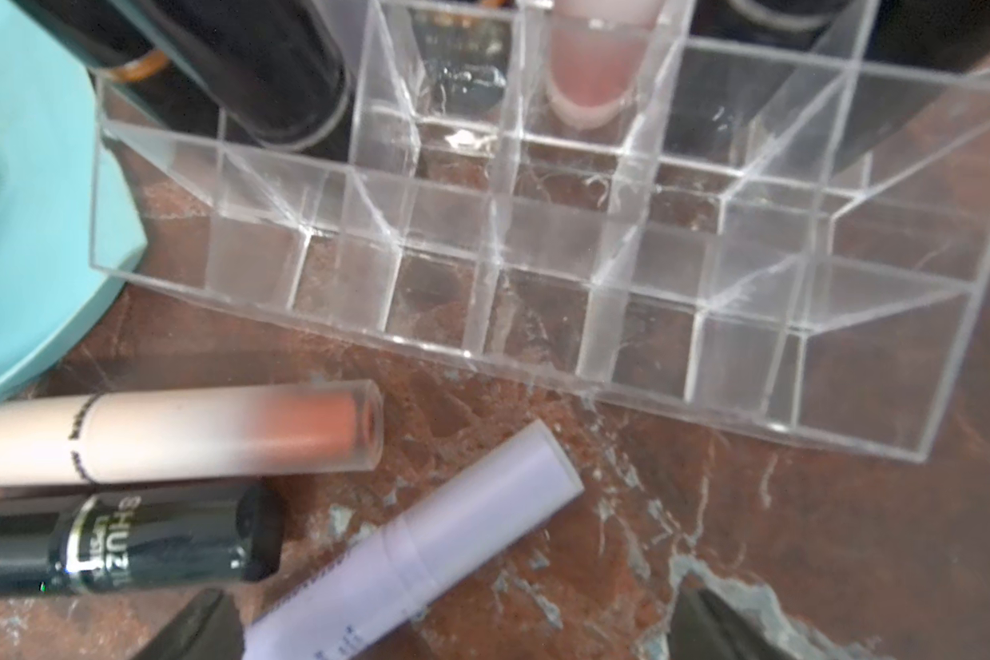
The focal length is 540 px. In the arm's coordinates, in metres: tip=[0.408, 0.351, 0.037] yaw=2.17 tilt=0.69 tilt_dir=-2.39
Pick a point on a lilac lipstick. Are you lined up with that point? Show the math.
Lilac lipstick: at (409, 561)
Where the gripper would land, going straight down: (465, 587)
Offset right in the image ≈ -0.010 m
Offset up in the image ≈ 0.006 m
Image right, in the arm's axes = (cos(yaw), sin(yaw)) = (cos(2.17), sin(2.17)) = (-0.564, 0.826)
Image up, in the arm's axes = (-sin(yaw), cos(yaw)) = (-0.826, -0.564)
Move = offset right × image right + offset up × image up = -0.010 × (-0.564, 0.826) + 0.006 × (-0.826, -0.564) = (0.001, -0.012) m
Target = tip + move = (0.408, 0.351) + (0.001, -0.012) = (0.409, 0.339) m
Length of the move = √(0.001² + (-0.012)²) = 0.012 m
Lined up (within 0.02 m)? 0.012 < 0.02, so yes
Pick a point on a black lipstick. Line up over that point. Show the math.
Black lipstick: at (93, 546)
Where the gripper would land, going straight down: (465, 587)
Offset right in the image ≈ -0.075 m
Offset up in the image ≈ 0.007 m
Image right, in the arm's axes = (cos(yaw), sin(yaw)) = (cos(2.17), sin(2.17)) = (-0.564, 0.826)
Image up, in the arm's axes = (-sin(yaw), cos(yaw)) = (-0.826, -0.564)
Move = offset right × image right + offset up × image up = -0.075 × (-0.564, 0.826) + 0.007 × (-0.826, -0.564) = (0.037, -0.066) m
Target = tip + move = (0.408, 0.351) + (0.037, -0.066) = (0.445, 0.285) m
Length of the move = √(0.037² + (-0.066)²) = 0.076 m
Lined up before the move (within 0.02 m)? 0.076 ≥ 0.02, so no
